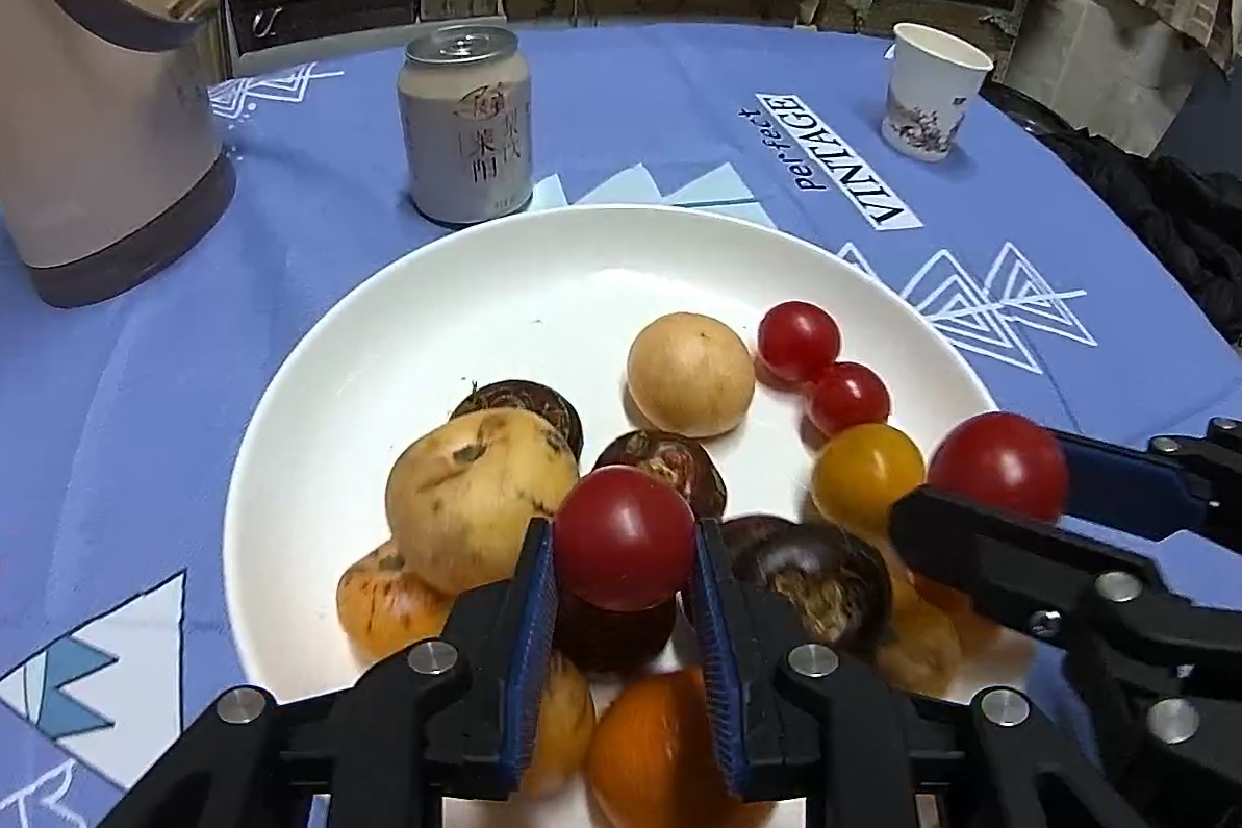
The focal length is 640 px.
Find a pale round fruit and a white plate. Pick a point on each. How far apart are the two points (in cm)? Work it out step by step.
Pale round fruit: at (690, 373), depth ~ 20.8 cm
White plate: at (373, 397), depth ~ 21.6 cm
Offset across the image ~ 11.1 cm
Depth offset = 21.6 - 20.8 = 0.8 cm
Straight-line distance = sqrt(offset across the image**2 + depth offset**2) = sqrt(11.1**2 + 0.8**2) = 11.1 cm
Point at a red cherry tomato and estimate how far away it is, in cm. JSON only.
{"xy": [625, 537], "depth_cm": 10.9}
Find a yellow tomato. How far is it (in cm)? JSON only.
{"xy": [867, 477], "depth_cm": 17.9}
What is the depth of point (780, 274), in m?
0.26
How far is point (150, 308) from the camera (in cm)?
26.4
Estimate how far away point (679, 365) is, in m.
0.21
